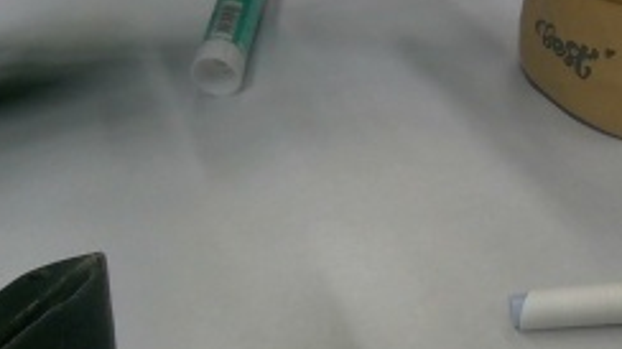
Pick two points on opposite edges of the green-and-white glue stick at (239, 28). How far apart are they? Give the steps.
True size ≈ 2.5 cm
Edge pixels: (210, 20), (257, 33)
Size in the image = √((257 − 210)² + (33 − 20)²) = 49 px
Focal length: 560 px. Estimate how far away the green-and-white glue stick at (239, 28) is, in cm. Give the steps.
Distance = focal length × true size / size in the image = 560 × 2.5 / 49 = 28.6 cm
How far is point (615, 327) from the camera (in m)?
0.172
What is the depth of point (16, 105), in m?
0.324
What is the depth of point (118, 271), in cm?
23.0
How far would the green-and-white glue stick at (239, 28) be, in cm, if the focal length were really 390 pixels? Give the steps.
Distance = focal length × true size / size in the image = 390 × 2.5 / 49 = 19.9 cm
